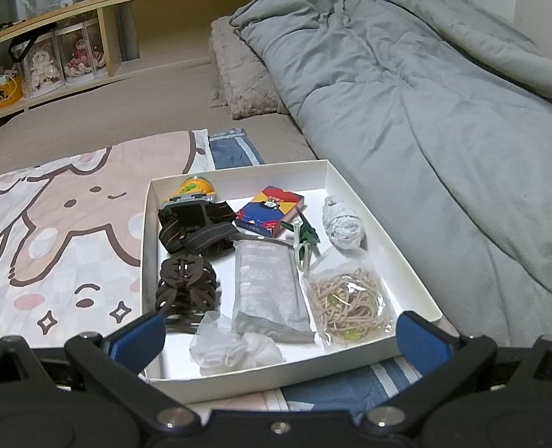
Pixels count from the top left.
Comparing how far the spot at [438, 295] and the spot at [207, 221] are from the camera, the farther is the spot at [207, 221].
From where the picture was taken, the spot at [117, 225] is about fifty centimetres away.
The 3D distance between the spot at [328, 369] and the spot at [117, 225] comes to thirty-seven centimetres.
